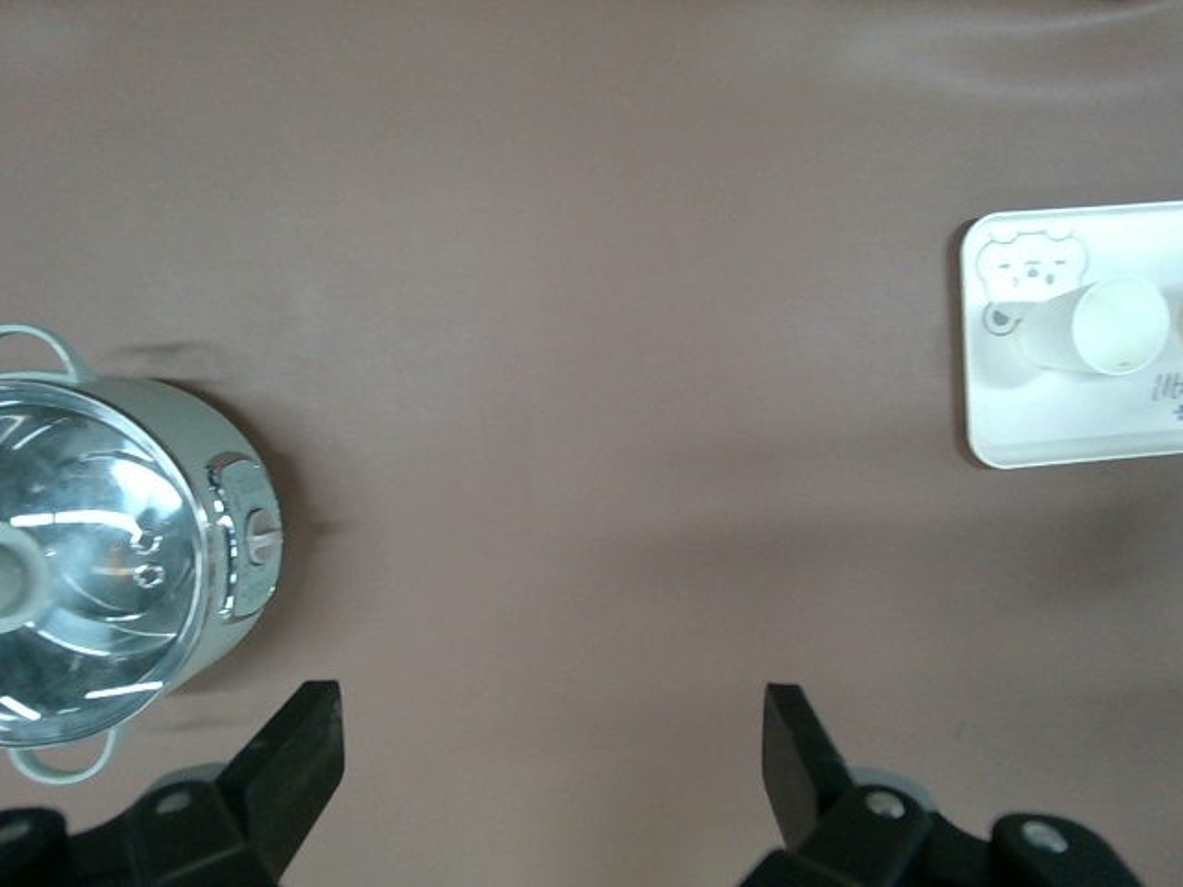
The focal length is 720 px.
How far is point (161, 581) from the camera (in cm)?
50.2
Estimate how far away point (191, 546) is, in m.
0.495
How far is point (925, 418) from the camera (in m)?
0.627
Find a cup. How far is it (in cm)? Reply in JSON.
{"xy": [1106, 328], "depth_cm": 57.0}
